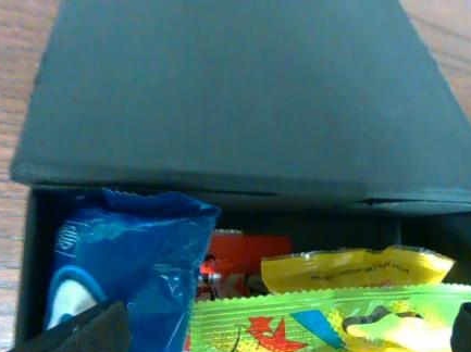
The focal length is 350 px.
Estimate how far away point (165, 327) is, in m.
0.104
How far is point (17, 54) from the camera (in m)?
0.169
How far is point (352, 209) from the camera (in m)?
0.174
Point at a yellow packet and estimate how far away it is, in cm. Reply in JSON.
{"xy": [397, 266], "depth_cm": 17.4}
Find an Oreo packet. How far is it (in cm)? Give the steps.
Pixel: (134, 239)
Edge pixels: (54, 266), (192, 302)
Size in pixels = sqrt((192 - 54)**2 + (302 - 266)**2) = 143 px
True size ~ 4.0 cm
Depth = focal length * true size / size in pixels = 350 * 4.0 / 143 = 9.8 cm
